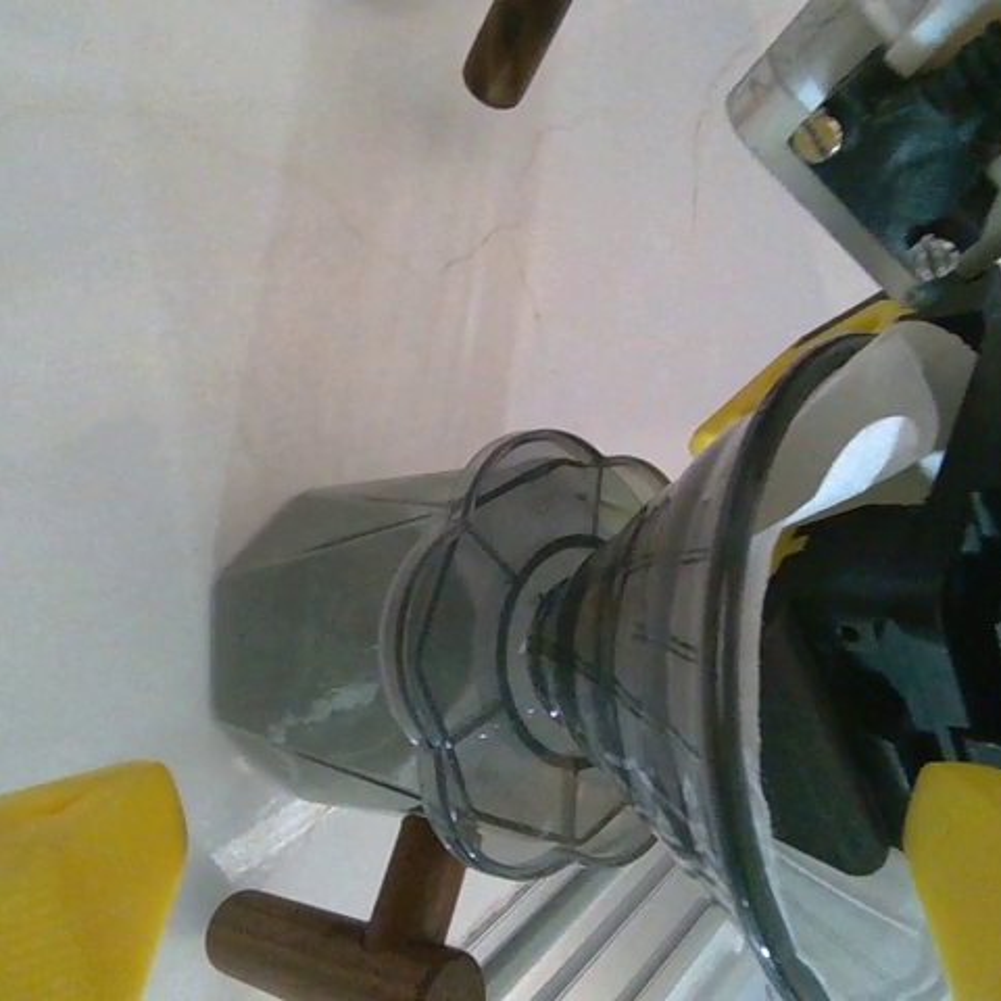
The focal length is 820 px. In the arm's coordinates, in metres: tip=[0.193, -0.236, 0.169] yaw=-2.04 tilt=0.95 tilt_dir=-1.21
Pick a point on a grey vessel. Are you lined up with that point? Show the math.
Grey vessel: pixel (334, 626)
Where the gripper would land if it went straight down: (121, 731)
Error right in the image ≈ 0.021 m
Error up in the image ≈ 0.024 m
Image right, in the arm's axes = (cos(yaw), sin(yaw)) = (cos(-2.04), sin(-2.04)) = (-0.452, -0.892)
Image up, in the arm's axes = (-sin(yaw), cos(yaw)) = (0.892, -0.452)
Move = error right * image right + error up * image up = 0.021 * (-0.452, -0.892) + 0.024 * (0.892, -0.452) = (0.012, -0.030) m
Goal = tip + move = (0.193, -0.236) + (0.012, -0.030) = (0.205, -0.266) m
Length of the move = sqrt(0.012^2 + (-0.030)^2) = 0.032 m
Lined up (within 0.02 m)? 0.032 >= 0.02, so no
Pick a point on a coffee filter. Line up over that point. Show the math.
Coffee filter: pixel (897, 443)
Where the gripper would land if it went straight down: (121, 731)
Error right in the image ≈ 0.054 m
Error up in the image ≈ 0.048 m
Image right, in the arm's axes = (cos(yaw), sin(yaw)) = (cos(-2.04), sin(-2.04)) = (-0.452, -0.892)
Image up, in the arm's axes = (-sin(yaw), cos(yaw)) = (0.892, -0.452)
Move = error right * image right + error up * image up = 0.054 * (-0.452, -0.892) + 0.048 * (0.892, -0.452) = (0.018, -0.070) m
Goal = tip + move = (0.193, -0.236) + (0.018, -0.070) = (0.211, -0.306) m
Length of the move = sqrt(0.018^2 + (-0.070)^2) = 0.072 m
Lined up to begin with (within 0.02 m)? 0.072 >= 0.02, so no
